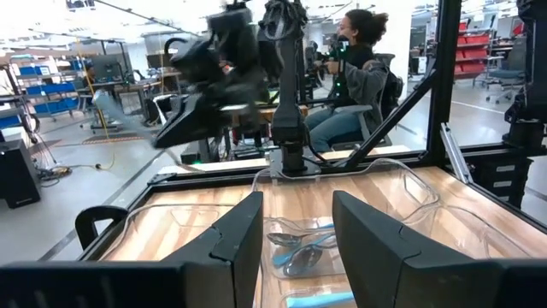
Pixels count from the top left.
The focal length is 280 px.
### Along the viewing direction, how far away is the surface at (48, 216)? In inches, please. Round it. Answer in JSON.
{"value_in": 101}

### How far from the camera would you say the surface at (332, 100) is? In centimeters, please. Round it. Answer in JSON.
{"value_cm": 192}

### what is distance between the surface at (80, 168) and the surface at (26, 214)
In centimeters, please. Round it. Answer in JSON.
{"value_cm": 120}

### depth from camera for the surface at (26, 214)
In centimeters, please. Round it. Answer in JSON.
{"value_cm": 261}

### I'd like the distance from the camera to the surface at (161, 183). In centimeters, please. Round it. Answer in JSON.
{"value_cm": 73}

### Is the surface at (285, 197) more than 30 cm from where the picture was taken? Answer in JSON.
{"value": true}

